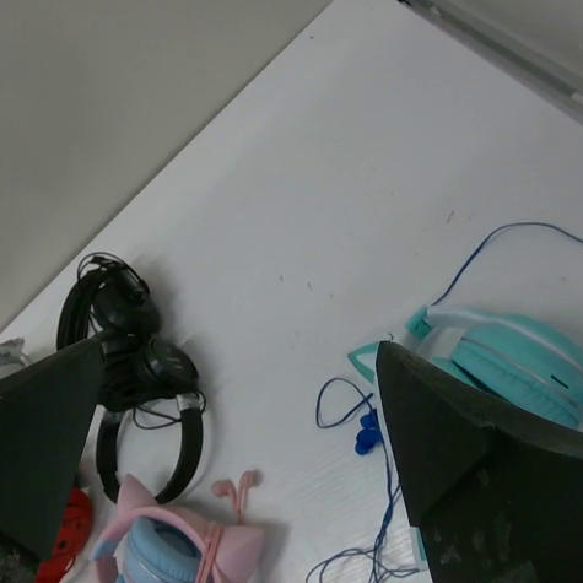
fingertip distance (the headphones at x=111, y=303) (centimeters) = 44
